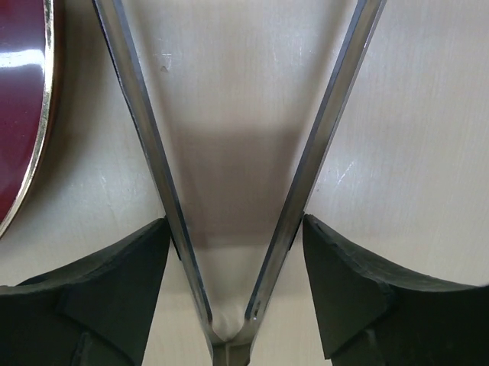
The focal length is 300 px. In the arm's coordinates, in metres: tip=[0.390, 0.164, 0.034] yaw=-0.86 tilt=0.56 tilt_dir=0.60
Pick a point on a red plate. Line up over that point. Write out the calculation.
Red plate: at (26, 19)
Going straight down, the gripper lands at: (235, 221)
Gap right in the picture ≈ -0.075 m
Gap up in the picture ≈ 0.089 m
Picture right, in the arm's axes = (cos(yaw), sin(yaw)) = (cos(-0.86), sin(-0.86)) = (0.652, -0.758)
Picture up, in the arm's axes = (-sin(yaw), cos(yaw)) = (0.758, 0.652)
Move = gap right * picture right + gap up * picture up = -0.075 * (0.652, -0.758) + 0.089 * (0.758, 0.652) = (0.019, 0.115) m
Goal = tip + move = (0.390, 0.164) + (0.019, 0.115) = (0.409, 0.279) m
Length of the move = sqrt(0.019^2 + 0.115^2) = 0.117 m
Lined up before the move (within 0.02 m)? 0.117 >= 0.02, so no
